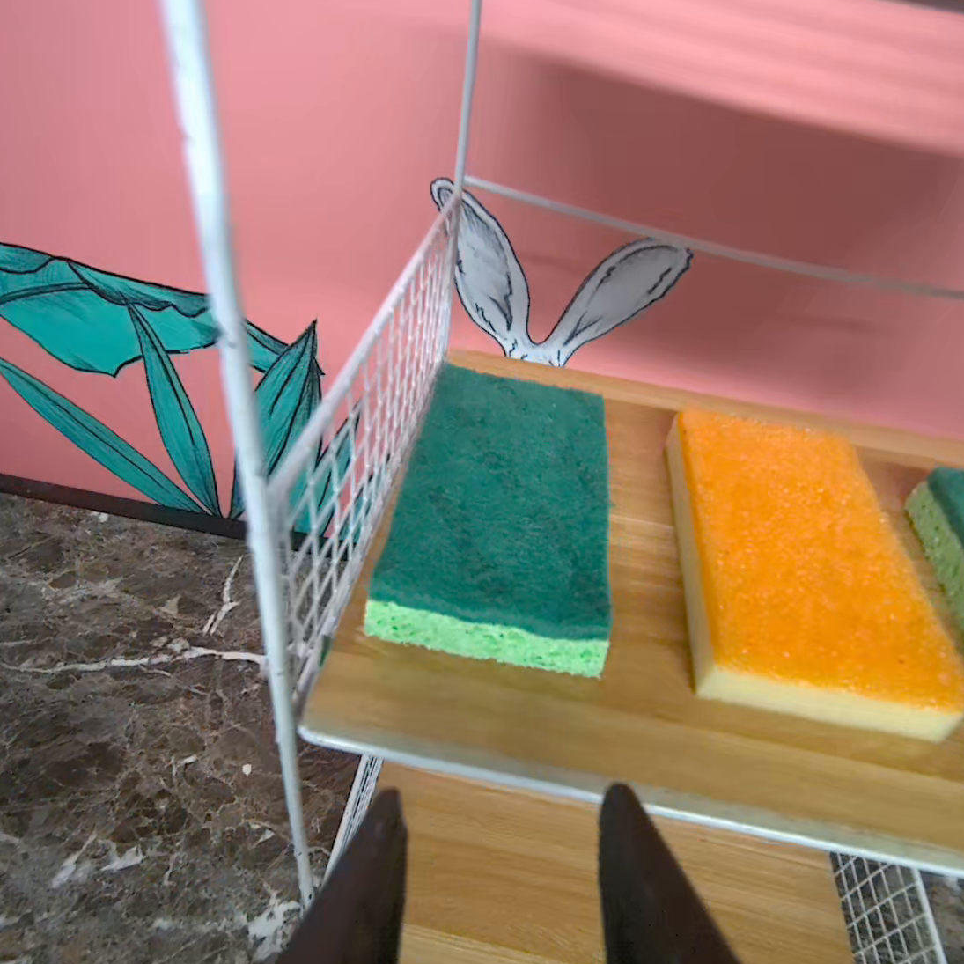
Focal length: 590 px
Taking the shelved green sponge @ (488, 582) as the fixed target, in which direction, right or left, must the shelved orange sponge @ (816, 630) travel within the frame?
Left.
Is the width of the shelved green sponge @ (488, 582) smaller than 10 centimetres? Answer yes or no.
Yes.
